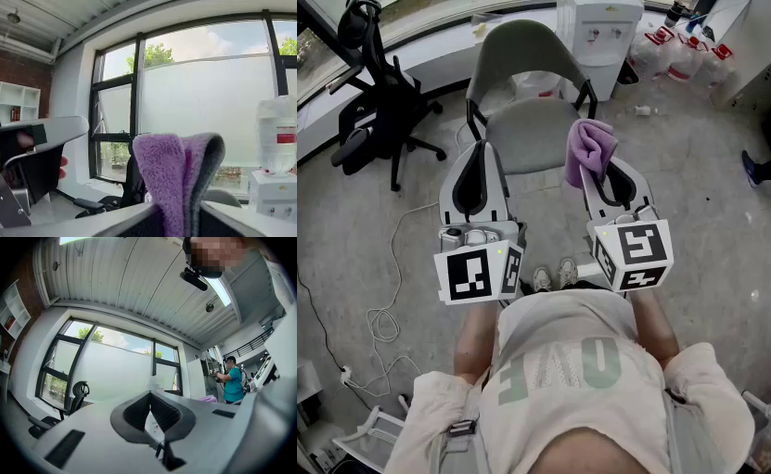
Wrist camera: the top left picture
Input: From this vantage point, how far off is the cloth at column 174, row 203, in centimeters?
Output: It's roughly 8.5 centimeters from the lens.
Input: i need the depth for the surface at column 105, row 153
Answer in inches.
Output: Its depth is about 84.4 inches.
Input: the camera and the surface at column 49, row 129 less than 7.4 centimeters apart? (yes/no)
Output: No.
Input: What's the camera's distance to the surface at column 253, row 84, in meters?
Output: That's 1.159 meters.
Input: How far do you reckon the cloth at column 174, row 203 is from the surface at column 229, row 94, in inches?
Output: About 58.3 inches.
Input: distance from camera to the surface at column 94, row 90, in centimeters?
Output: Close to 230.8 centimeters.
